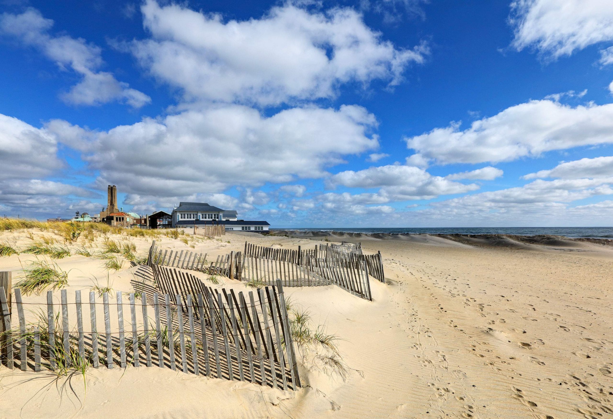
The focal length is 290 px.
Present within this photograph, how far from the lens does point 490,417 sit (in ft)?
13.1

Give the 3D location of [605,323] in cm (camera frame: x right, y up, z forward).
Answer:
(810, -308, 788)

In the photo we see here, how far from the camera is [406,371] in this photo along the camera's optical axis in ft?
17.1

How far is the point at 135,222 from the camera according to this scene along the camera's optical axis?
206 feet

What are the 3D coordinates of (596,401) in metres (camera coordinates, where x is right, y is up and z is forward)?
(4.36, -2.88, 4.38)

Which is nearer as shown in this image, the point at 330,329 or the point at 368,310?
the point at 330,329

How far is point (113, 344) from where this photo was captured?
4.29 meters

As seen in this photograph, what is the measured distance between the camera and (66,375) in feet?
11.6

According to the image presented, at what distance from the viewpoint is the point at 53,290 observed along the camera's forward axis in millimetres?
5629

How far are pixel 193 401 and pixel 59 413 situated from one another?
1.33m

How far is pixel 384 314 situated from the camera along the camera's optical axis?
845 centimetres

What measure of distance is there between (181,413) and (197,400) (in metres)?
0.23

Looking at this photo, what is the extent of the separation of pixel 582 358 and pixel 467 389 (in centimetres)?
313

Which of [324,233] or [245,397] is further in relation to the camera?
[324,233]

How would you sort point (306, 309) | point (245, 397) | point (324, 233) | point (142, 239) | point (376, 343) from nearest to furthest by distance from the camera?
1. point (245, 397)
2. point (376, 343)
3. point (306, 309)
4. point (142, 239)
5. point (324, 233)

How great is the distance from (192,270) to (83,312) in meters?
4.78

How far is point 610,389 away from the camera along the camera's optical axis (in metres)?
4.69

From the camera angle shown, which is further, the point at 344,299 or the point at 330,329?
the point at 344,299

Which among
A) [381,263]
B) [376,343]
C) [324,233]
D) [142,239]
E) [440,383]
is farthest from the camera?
[324,233]

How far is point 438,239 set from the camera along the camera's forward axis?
4131 cm

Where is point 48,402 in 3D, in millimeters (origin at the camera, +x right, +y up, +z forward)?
(-2824, -2119, 3195)

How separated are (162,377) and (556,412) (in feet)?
18.0

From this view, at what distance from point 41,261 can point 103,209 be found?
63205 millimetres
